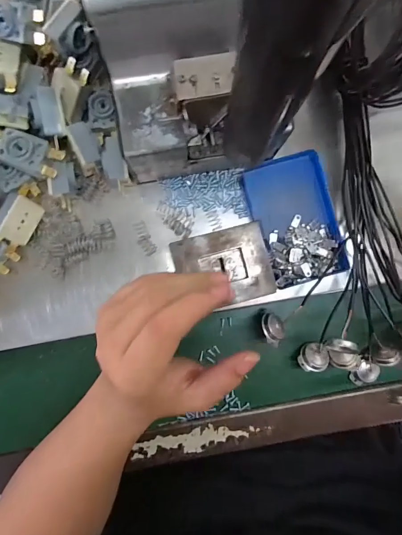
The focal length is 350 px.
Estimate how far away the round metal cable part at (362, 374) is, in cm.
34.3
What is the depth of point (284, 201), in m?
0.310
